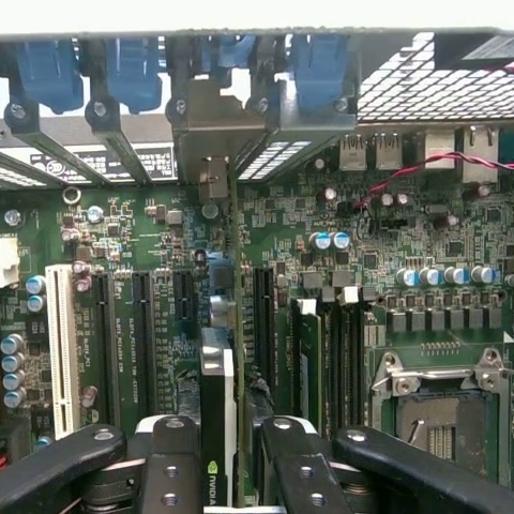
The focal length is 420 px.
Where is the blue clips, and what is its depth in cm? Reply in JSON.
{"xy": [133, 71], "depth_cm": 9.3}
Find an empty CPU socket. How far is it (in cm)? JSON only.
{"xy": [443, 413], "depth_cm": 22.5}
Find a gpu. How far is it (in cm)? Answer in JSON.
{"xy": [218, 422], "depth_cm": 14.3}
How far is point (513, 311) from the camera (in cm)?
22.5
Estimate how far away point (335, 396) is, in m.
0.22
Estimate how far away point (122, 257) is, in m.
0.22
